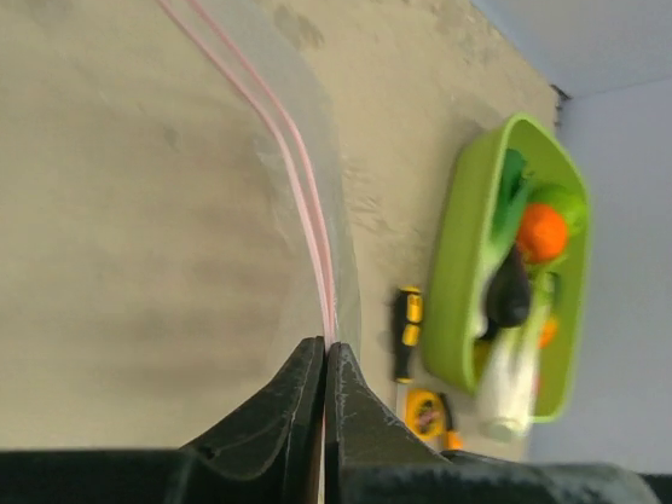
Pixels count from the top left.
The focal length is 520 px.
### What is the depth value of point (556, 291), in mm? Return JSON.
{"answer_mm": 720}

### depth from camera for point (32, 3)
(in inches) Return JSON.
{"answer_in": 13.2}

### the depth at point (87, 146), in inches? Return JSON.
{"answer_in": 14.0}

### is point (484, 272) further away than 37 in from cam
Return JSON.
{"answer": false}

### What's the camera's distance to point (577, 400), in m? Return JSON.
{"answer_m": 0.796}

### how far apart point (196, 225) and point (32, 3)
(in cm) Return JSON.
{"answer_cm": 17.6}

